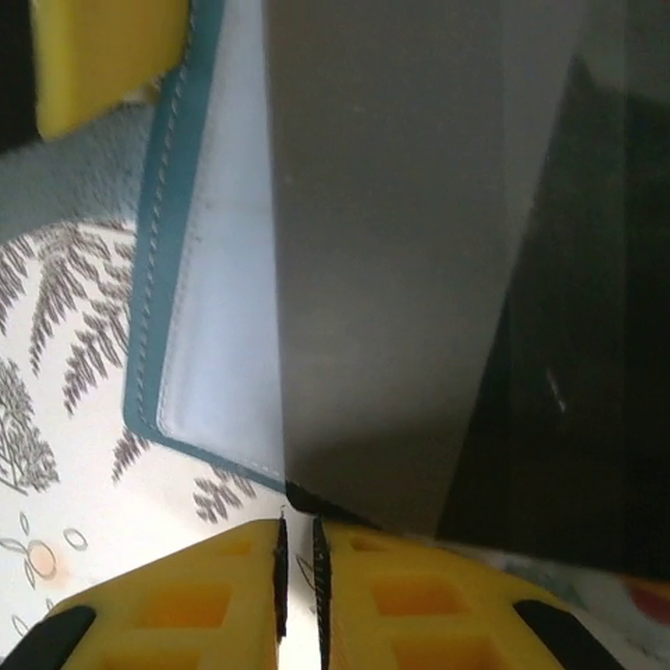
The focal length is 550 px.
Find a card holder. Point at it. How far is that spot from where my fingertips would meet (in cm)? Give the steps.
Where the fingertips would meet: pixel (301, 542), depth ≈ 9.3 cm
Card holder: pixel (201, 370), depth ≈ 10.3 cm
Ahead = object depth - fingertip depth = 10.3 - 9.3 = 1.0 cm
Right of the fingertips ≈ -1.9 cm
Down from the fingertips ≈ -2.9 cm
Distance = √(ahead² + right² + down²) = √(1.0² + (-1.9)² + (-2.9)²) = 3.6 cm
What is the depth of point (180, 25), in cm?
8.8
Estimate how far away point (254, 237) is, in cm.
9.0
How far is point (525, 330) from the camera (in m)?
0.067
